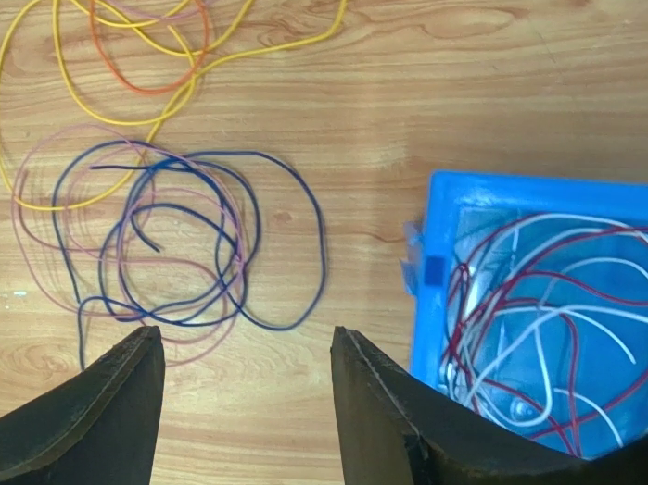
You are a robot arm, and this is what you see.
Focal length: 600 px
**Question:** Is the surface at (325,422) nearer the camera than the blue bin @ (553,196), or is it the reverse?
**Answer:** The blue bin @ (553,196)

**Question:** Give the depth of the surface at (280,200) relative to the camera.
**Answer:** 33.9 cm

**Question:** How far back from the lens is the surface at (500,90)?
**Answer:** 32.4 cm

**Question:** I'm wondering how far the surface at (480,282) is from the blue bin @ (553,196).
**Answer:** 11.7 cm

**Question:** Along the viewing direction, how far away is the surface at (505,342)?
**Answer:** 33.3 cm

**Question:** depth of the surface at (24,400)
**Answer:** 36.7 cm

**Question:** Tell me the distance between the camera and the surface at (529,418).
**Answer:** 33.7 cm

